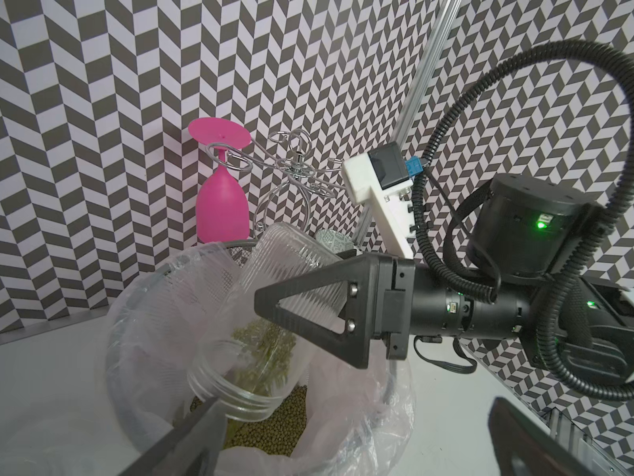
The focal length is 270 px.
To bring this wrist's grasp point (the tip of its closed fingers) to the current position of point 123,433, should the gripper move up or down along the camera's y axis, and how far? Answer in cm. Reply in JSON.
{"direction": "down", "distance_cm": 4.9}

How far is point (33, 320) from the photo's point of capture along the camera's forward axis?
451 mm

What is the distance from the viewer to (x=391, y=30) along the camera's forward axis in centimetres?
55.6

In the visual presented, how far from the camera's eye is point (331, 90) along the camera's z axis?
0.547 m

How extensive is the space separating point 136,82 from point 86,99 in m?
0.058

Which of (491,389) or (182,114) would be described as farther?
(491,389)

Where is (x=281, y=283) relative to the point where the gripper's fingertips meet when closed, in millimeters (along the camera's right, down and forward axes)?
(-30, -28, 77)

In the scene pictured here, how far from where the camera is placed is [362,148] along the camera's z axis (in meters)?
0.697

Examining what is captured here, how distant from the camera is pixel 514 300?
18.4 cm

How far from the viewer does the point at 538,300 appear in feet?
0.580

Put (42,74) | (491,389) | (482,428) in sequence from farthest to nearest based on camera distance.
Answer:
(491,389)
(482,428)
(42,74)

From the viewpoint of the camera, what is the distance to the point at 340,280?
158 millimetres

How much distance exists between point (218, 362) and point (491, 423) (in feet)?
0.543

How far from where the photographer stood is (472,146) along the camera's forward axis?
24.68 inches

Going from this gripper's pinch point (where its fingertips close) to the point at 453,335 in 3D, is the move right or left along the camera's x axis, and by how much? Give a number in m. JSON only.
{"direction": "right", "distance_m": 0.099}

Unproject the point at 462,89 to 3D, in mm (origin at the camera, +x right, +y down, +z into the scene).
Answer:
(353, -333, 625)

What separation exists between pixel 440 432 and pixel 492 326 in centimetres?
41.1

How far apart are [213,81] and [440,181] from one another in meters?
0.562

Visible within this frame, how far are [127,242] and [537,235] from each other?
551 millimetres

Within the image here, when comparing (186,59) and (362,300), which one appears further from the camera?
(186,59)

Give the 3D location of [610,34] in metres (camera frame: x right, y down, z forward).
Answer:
(0.517, -0.340, 0.439)

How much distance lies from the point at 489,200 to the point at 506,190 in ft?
0.048

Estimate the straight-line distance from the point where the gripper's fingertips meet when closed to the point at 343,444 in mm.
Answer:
100

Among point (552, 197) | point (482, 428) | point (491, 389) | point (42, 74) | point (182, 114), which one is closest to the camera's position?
point (552, 197)

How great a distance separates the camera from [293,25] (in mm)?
440

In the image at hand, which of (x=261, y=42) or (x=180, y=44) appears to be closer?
(x=180, y=44)

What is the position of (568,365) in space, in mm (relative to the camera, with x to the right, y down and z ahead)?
(173, 81, 162)
